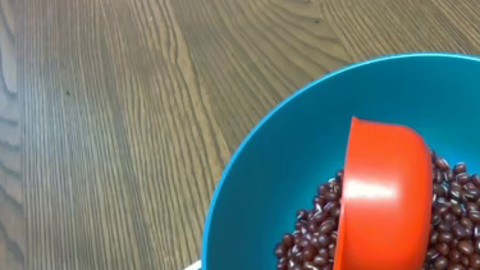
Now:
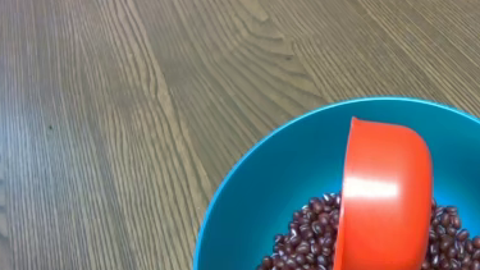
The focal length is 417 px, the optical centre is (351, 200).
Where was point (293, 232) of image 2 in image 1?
[318, 207]
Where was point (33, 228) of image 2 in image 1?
[47, 196]
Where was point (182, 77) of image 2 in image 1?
[203, 41]
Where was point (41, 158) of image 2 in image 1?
[57, 124]
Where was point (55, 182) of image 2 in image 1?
[71, 149]
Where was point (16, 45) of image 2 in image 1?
[36, 8]
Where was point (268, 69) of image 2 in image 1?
[294, 33]
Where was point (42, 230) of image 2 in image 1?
[56, 199]
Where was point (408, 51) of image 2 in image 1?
[449, 14]
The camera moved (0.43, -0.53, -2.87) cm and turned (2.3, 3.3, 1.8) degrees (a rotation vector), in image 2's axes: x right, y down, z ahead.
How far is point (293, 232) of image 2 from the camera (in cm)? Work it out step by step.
Same point in image 1: (318, 207)
Lens distortion: small
With the camera's turn undone = (318, 207) rotated by (-2.3, -3.3, -1.8) degrees = (294, 225)
Parallax in y = 225 - 232 = -7 px, too small to triangulate
Depth by eye ≈ 24.6 cm
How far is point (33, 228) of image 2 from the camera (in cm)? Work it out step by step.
Same point in image 1: (47, 196)
Lens distortion: small
With the camera's turn undone = (47, 196) rotated by (-2.3, -3.3, -1.8) degrees = (9, 223)
Parallax in x = 9 - 33 = -24 px
Pixels from centre = 9 - 351 = -342 px
Depth = (focal length · move right - pixels from centre · move ahead) / parallax = (417 · 0.43 - (-342) · (-2.87)) / (-24) = (179.31 - 981.54) / (-24) = -802.23 / (-24) = 33.4 cm
